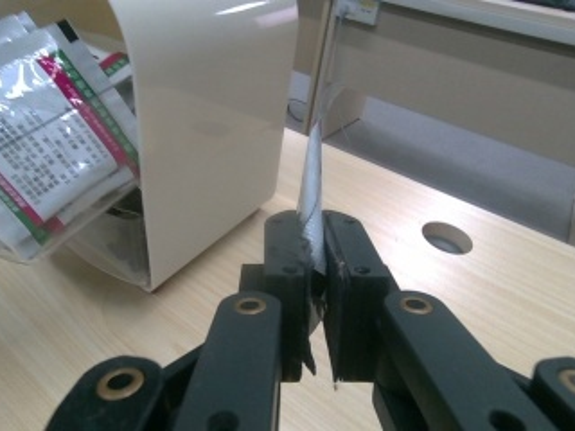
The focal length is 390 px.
<question>How far off is point x=124, y=65 from the dispenser at x=202, y=115? Give it in centimeters. Round it. Use a full sentence.</question>
<answer>The 3D distance between the dispenser at x=202, y=115 and point x=124, y=65 comes to 5 centimetres.</answer>
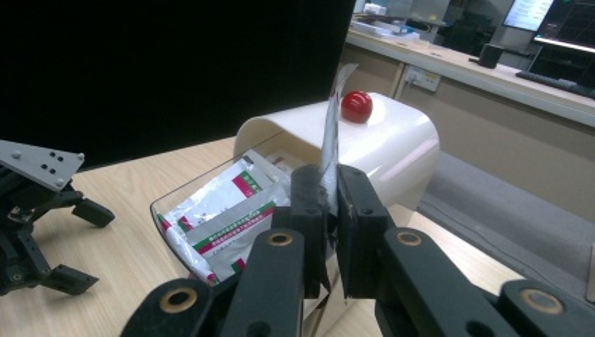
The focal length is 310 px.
<question>How far off is the drawer at x=204, y=211 from point x=587, y=226? Give it in centimeters. Round it. Use a full sentence.</question>
<answer>The 3D distance between point x=587, y=226 and the drawer at x=204, y=211 comes to 236 centimetres.</answer>
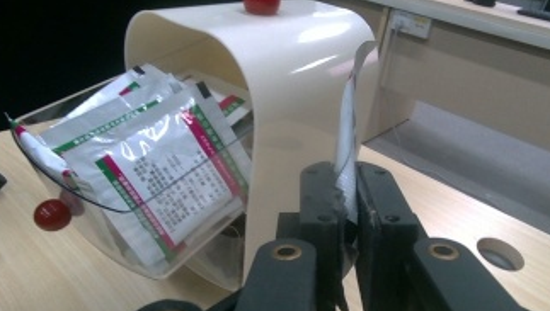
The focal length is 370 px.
<question>How far off is the sachets at x=169, y=170 from point x=332, y=274? Give it in centimeters. Round it. Use a full sentence.</question>
<answer>The 3D distance between point x=332, y=274 and the sachets at x=169, y=170 comes to 14 centimetres.</answer>
